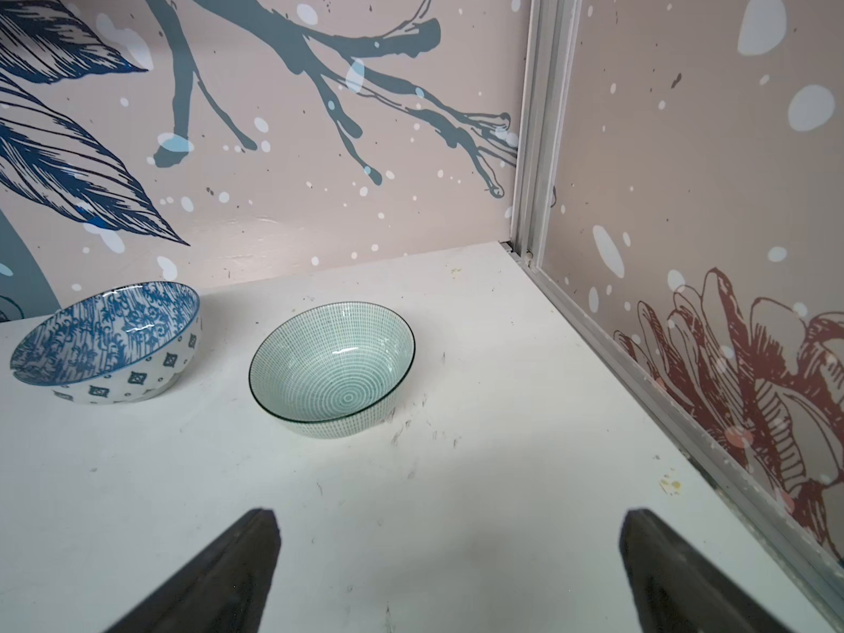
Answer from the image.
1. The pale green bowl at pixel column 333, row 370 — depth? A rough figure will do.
12 inches.
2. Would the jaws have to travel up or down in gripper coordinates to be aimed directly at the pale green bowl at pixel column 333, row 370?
Down.
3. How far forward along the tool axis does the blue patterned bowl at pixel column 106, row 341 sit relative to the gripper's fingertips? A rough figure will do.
8 inches.
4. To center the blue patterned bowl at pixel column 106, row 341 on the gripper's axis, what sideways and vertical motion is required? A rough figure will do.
12 inches to the left, 3 inches down.
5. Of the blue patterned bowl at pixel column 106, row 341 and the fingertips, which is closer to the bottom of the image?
The fingertips.
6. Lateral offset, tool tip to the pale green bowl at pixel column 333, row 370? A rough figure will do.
4 inches to the left.
